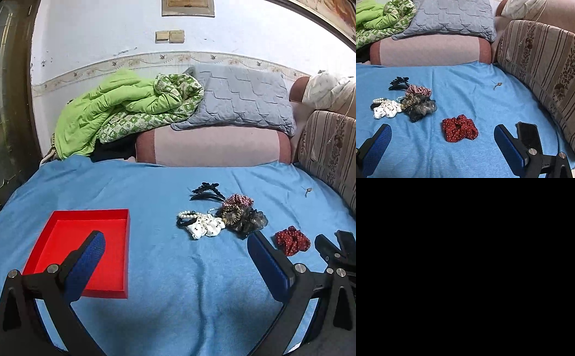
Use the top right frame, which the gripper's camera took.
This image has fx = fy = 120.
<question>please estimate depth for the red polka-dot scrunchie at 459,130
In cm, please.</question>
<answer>~29.4 centimetres</answer>
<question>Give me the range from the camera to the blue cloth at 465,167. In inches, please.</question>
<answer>~9.2 inches</answer>
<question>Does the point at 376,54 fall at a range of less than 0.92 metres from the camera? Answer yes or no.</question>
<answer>yes</answer>
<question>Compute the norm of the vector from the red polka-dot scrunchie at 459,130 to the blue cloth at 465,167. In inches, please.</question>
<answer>~3.7 inches</answer>
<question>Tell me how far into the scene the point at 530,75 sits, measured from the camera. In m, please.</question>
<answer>~0.522 metres</answer>
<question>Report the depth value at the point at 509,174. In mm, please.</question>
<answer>~223 millimetres</answer>
